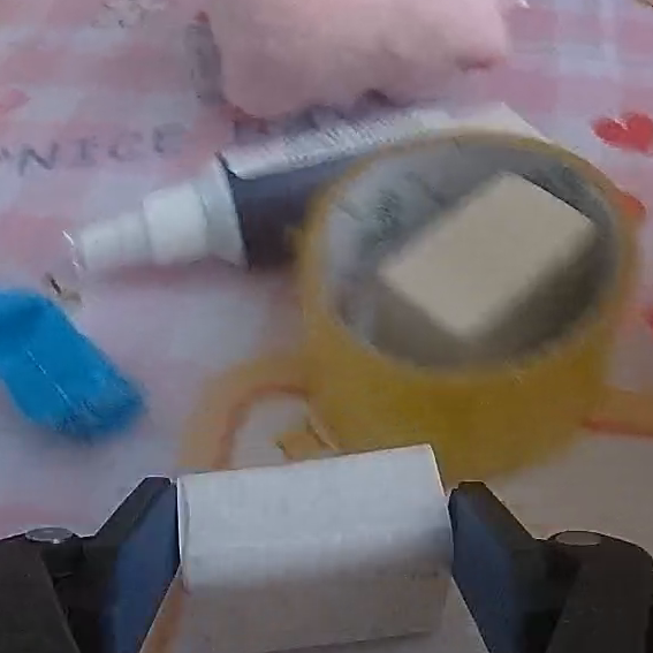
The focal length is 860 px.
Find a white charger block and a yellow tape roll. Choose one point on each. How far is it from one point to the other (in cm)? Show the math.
White charger block: at (323, 549), depth ~ 12.4 cm
Yellow tape roll: at (488, 420), depth ~ 18.6 cm
Offset in the image plane ~ 3.9 cm
Depth offset = 18.6 - 12.4 = 6.2 cm
Total distance = sqrt(offset in the image plane**2 + depth offset**2) = sqrt(3.9**2 + 6.2**2) = 7.3 cm
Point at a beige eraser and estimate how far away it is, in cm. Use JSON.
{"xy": [483, 285], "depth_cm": 19.6}
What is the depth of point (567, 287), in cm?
19.7
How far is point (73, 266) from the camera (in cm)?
26.8
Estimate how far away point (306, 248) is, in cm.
20.7
